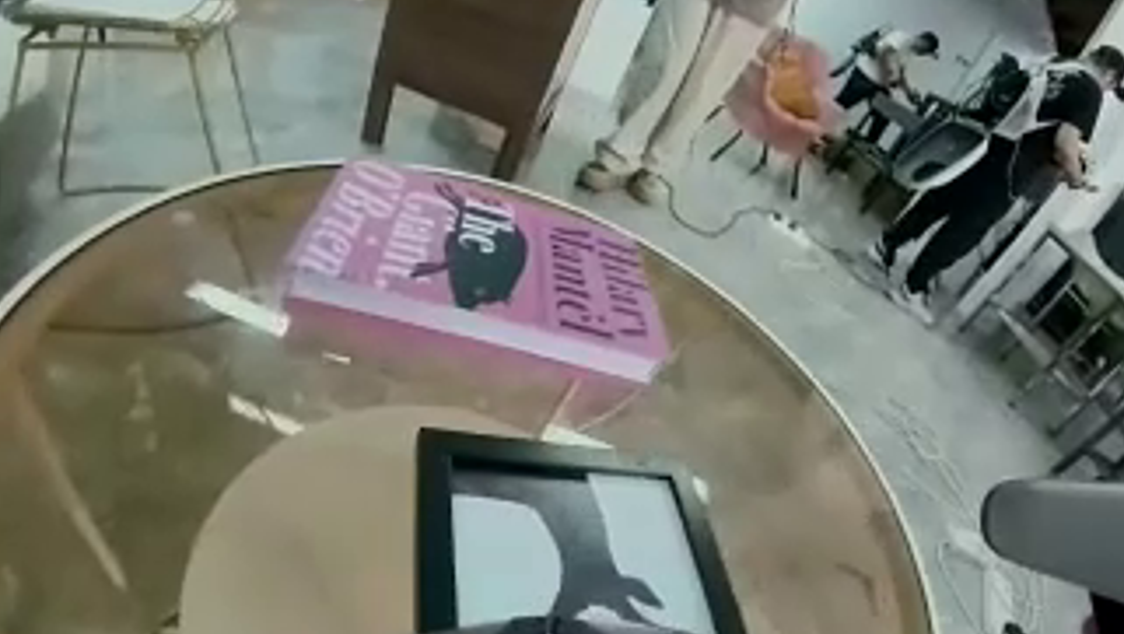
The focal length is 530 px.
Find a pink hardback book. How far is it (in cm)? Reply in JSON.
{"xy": [477, 278], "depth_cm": 32.5}
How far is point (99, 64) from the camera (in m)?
1.269
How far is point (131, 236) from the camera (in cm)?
28.8
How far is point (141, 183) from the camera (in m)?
0.975
